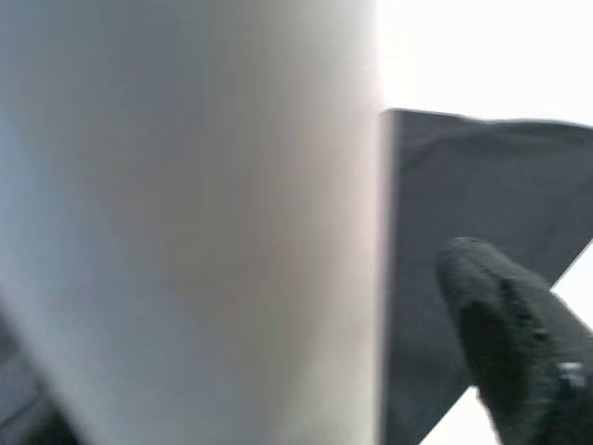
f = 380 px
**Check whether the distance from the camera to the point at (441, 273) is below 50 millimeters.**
nope

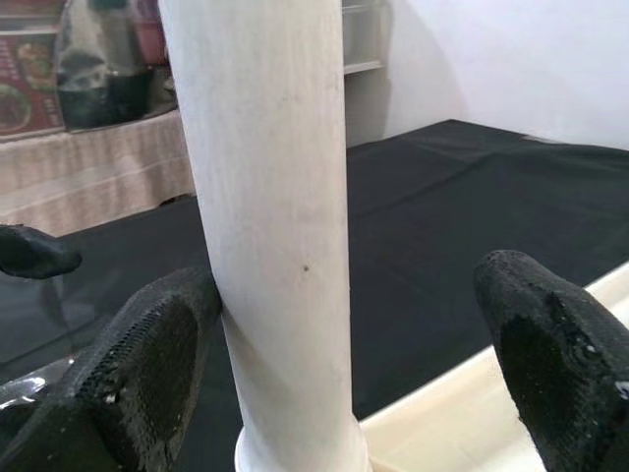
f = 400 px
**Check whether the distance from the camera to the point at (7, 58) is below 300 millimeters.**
nope

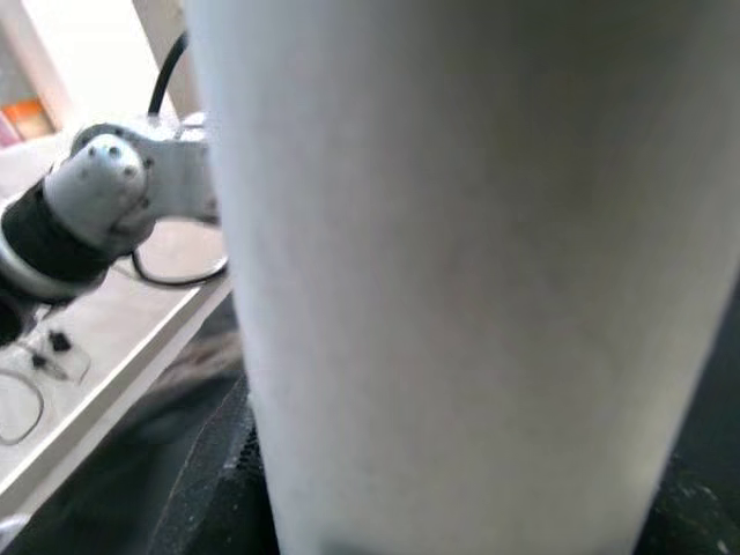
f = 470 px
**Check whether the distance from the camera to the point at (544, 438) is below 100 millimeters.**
yep

